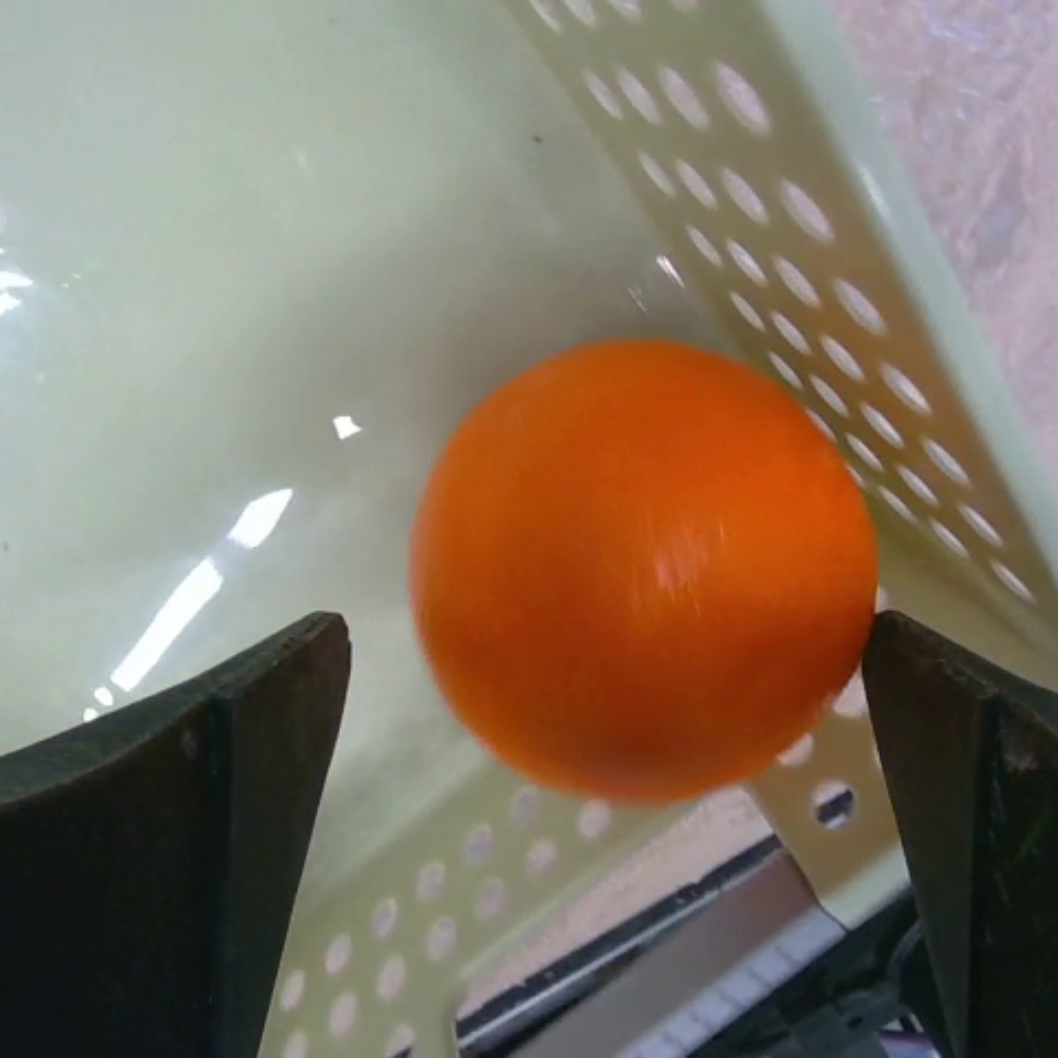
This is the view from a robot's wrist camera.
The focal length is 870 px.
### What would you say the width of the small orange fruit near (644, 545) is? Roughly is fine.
~3 in

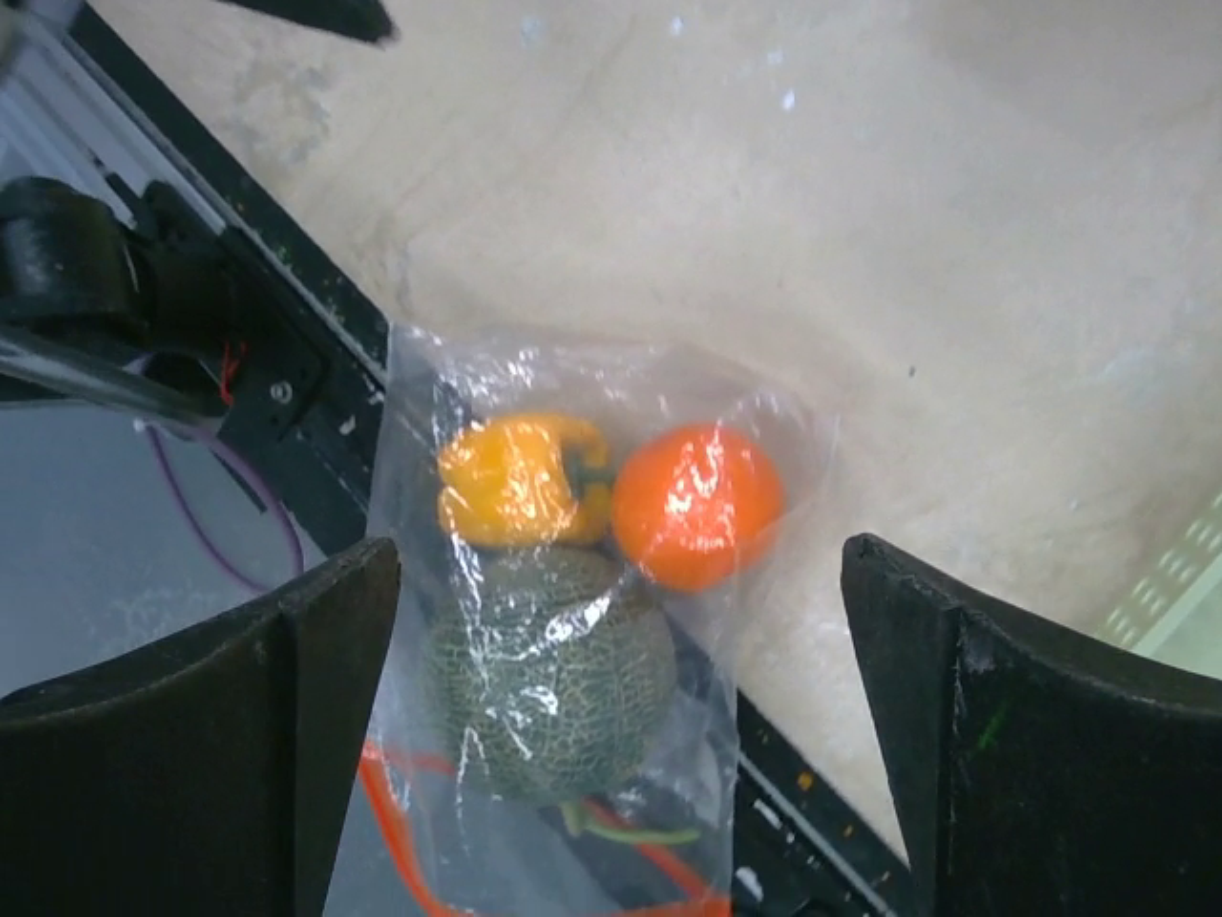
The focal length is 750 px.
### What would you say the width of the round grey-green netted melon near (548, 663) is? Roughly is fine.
~4 in

